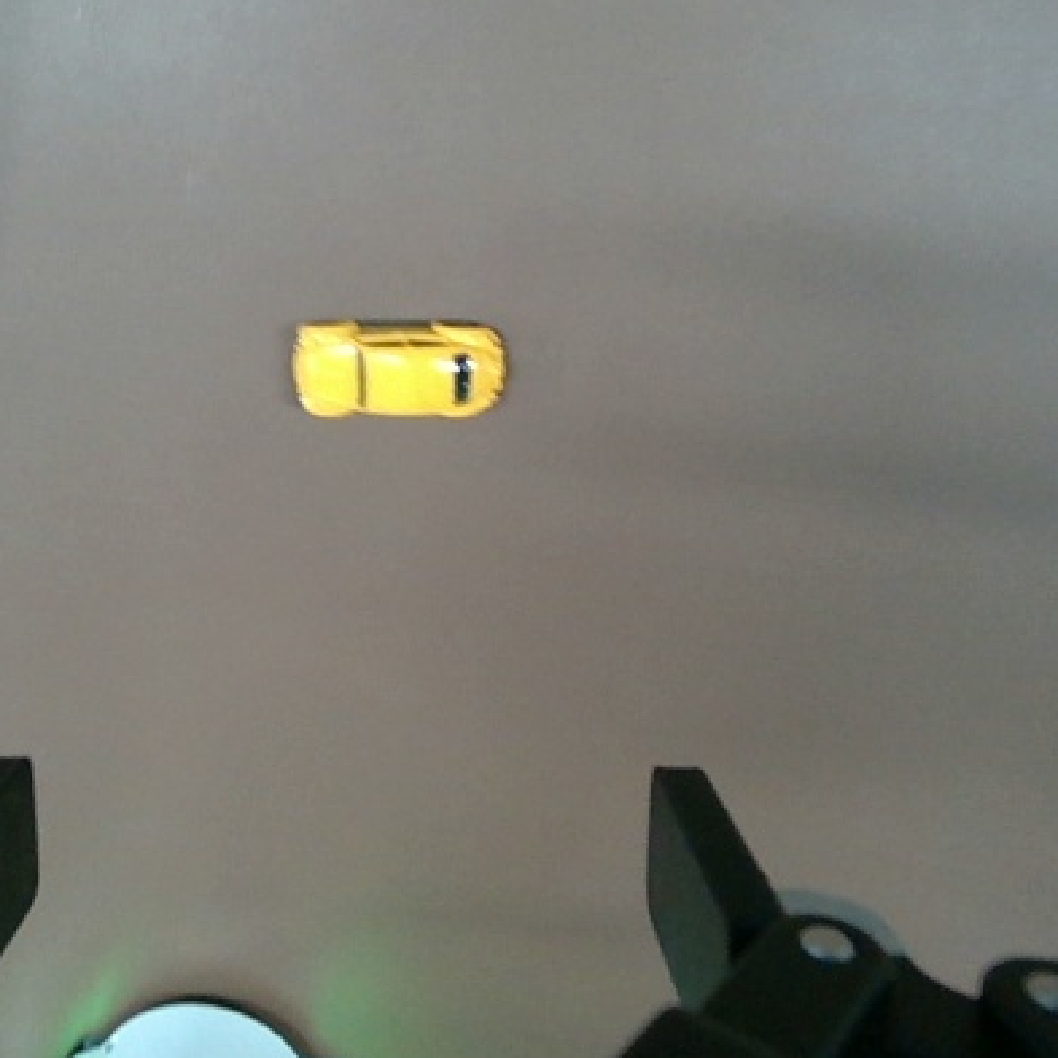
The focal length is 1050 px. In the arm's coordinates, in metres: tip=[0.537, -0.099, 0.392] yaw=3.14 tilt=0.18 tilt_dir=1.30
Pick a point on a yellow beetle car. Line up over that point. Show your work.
Yellow beetle car: at (402, 370)
Going straight down, the gripper lands at: (423, 363)
Error right in the picture ≈ -0.011 m
Error up in the picture ≈ -0.004 m
Picture right, in the arm's axes = (cos(yaw), sin(yaw)) = (cos(3.14), sin(3.14)) = (-1.000, 0.002)
Picture up, in the arm's axes = (-sin(yaw), cos(yaw)) = (-0.002, -1.000)
Move = error right × picture right + error up × picture up = -0.011 × (-1.000, 0.002) + (-0.004) × (-0.002, -1.000) = (0.011, 0.004) m
Goal = tip + move = (0.537, -0.099) + (0.011, 0.004) = (0.548, -0.095) m
Distance to move = √(0.011² + 0.004²) = 0.012 m
Lined up to begin with (within 0.02 m)? 0.012 < 0.02, so yes
